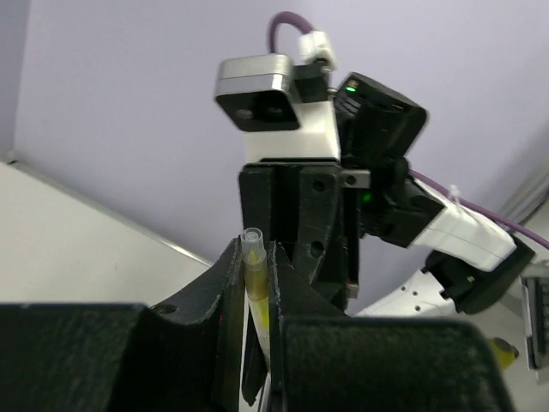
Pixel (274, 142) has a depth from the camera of 20.6 centimetres.
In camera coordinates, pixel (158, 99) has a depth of 68.2 centimetres.
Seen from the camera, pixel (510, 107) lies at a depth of 61.5 centimetres.
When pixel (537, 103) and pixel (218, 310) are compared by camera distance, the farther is pixel (537, 103).
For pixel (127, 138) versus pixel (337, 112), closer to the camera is pixel (337, 112).
